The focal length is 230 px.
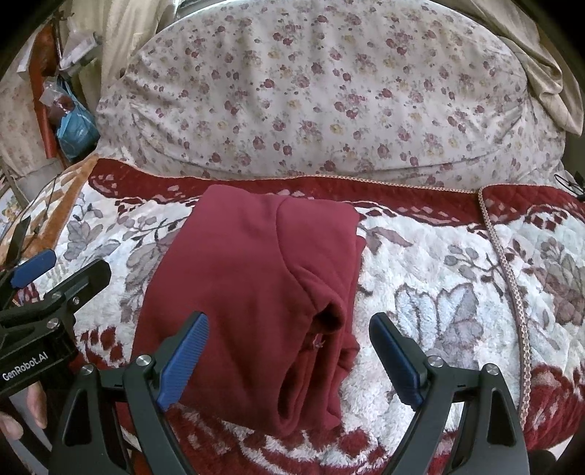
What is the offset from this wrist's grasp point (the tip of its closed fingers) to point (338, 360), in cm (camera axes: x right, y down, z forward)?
(3.5, 4.5, 2.1)

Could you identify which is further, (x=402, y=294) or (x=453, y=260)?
(x=453, y=260)

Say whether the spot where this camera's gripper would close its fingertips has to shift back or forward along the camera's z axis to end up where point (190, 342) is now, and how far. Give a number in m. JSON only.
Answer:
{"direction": "back", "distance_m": 0.043}

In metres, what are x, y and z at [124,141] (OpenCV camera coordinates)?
(-0.546, -0.364, 0.527)

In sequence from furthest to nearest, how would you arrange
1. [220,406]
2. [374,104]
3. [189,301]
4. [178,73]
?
[178,73], [374,104], [189,301], [220,406]

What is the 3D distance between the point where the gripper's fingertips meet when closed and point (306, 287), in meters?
0.02

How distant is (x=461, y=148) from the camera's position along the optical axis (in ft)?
1.11

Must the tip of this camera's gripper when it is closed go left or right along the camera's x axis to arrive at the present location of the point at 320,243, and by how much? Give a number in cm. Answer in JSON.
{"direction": "right", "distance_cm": 2.4}

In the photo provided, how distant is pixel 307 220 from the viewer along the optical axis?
210 mm

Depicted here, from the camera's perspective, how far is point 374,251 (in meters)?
0.27

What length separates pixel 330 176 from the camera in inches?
17.33

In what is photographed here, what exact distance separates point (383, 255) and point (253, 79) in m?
0.46

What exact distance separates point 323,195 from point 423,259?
0.701 feet

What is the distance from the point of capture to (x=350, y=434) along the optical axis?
0.13 metres

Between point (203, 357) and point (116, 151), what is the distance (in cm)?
78.4

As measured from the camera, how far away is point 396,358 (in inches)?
2.98

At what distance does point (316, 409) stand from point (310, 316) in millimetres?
73

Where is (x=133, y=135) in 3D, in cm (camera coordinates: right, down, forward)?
(-48.5, -36.1, 50.7)

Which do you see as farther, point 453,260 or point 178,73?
point 178,73

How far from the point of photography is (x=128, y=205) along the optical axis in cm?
46.2

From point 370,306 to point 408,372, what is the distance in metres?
0.15

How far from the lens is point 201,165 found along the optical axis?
19.49 inches

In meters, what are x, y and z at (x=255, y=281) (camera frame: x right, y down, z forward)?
(-0.025, 0.022, 0.165)

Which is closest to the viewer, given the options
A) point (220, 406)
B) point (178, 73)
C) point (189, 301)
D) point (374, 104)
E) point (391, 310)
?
point (220, 406)

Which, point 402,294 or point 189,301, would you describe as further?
point 402,294

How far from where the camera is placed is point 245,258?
185 millimetres

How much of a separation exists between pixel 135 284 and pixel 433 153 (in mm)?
576
